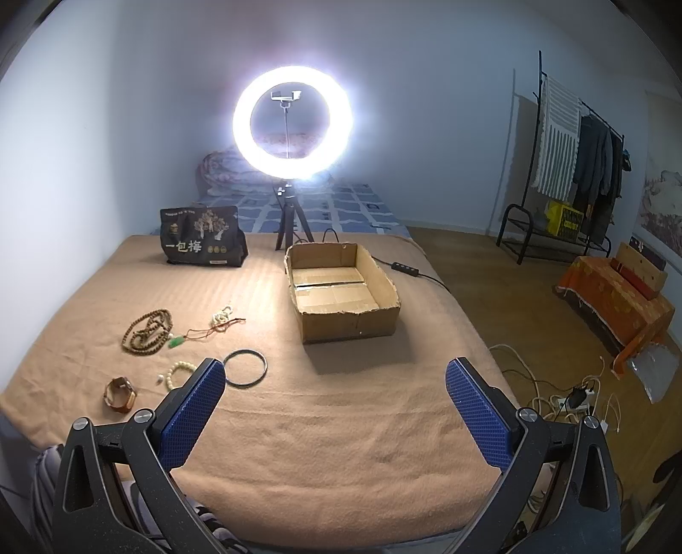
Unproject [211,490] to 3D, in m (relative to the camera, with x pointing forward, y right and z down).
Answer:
(0.198, -0.138, 0.230)

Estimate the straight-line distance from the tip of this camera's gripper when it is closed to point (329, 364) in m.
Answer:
0.269

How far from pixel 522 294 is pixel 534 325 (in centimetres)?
29.4

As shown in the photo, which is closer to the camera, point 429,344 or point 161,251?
point 429,344

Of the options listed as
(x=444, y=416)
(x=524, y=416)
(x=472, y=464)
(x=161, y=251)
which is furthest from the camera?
(x=161, y=251)

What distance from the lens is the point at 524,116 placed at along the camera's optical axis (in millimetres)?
1452

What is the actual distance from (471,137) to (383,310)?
1.934 m

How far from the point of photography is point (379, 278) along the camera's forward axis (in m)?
0.513

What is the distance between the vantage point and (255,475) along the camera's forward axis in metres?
0.226

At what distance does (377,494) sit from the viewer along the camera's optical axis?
215 mm

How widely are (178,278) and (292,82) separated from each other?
521mm

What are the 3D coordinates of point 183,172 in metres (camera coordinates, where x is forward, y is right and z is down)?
(1.049, -0.748, -0.545)

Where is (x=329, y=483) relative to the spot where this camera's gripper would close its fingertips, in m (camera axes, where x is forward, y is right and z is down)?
(0.098, -0.008, 0.184)

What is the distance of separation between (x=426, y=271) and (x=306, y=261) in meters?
0.314

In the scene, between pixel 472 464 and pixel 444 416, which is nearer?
pixel 472 464

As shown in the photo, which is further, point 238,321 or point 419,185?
point 419,185

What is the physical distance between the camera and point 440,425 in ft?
0.961

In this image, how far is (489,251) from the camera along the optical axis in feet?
5.621

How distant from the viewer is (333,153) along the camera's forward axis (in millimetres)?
514

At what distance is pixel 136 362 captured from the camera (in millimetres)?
331

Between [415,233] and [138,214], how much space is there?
1740mm

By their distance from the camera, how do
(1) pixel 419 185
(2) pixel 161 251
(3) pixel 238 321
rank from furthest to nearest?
(1) pixel 419 185 > (2) pixel 161 251 > (3) pixel 238 321

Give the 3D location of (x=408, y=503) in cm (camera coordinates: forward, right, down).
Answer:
(20.4, 8.0, 24.2)

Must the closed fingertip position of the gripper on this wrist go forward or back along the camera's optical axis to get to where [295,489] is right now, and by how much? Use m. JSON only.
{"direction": "forward", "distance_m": 0.089}

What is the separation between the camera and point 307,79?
1.393ft

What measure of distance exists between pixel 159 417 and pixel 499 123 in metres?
2.402

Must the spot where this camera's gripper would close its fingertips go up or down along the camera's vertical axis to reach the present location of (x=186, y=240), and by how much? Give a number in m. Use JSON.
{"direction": "up", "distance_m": 0.147}
